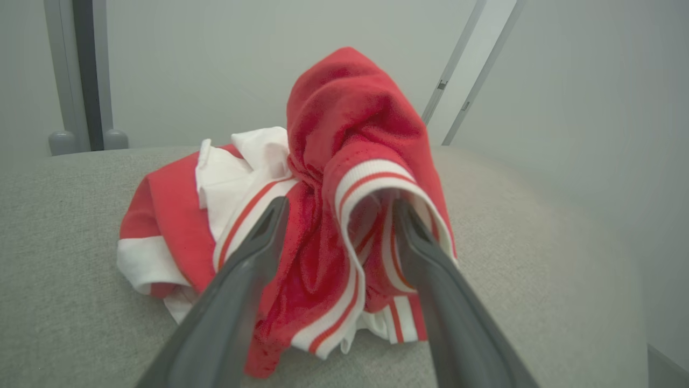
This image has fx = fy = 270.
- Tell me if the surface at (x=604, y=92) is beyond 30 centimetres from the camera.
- Yes.
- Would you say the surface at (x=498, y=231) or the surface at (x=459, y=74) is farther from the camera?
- The surface at (x=459, y=74).
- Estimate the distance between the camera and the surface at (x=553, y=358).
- 19.4 centimetres.
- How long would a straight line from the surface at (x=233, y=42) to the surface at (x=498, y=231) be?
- 59.4 centimetres.
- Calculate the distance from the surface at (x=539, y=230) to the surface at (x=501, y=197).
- 7.8 centimetres.
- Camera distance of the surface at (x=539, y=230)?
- 37.5 centimetres.
